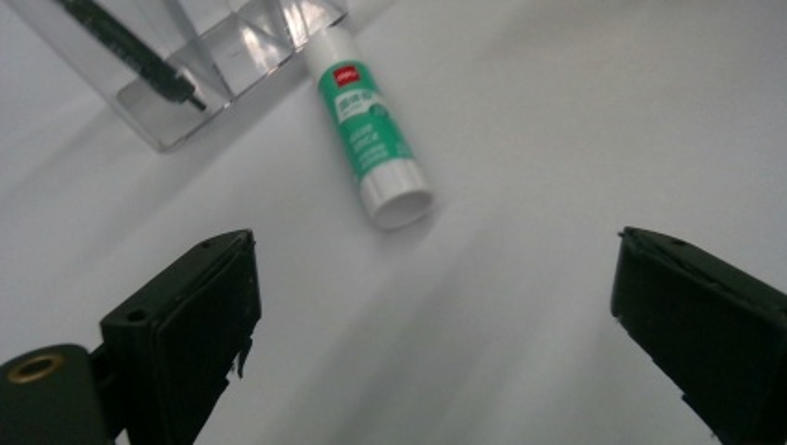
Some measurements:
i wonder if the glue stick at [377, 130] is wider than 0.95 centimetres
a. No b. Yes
b

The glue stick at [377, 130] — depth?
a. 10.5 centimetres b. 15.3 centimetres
b

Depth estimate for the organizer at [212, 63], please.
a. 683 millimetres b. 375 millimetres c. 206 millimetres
c

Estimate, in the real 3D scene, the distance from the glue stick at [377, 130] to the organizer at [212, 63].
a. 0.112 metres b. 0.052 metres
a

